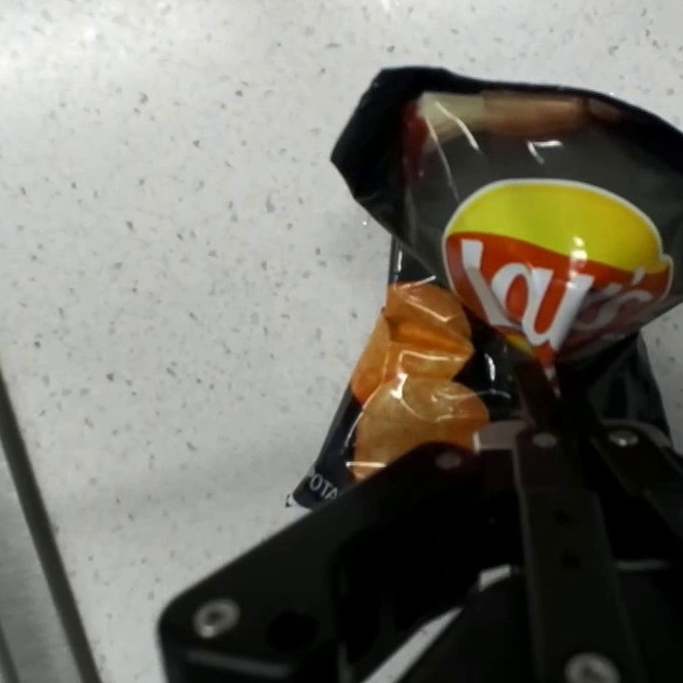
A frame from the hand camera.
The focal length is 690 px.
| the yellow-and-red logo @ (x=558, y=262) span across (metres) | 0.05 |
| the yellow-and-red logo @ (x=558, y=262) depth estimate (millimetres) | 143 |
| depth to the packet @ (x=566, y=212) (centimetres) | 14 |
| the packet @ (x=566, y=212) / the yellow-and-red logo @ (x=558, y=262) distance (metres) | 0.01 |
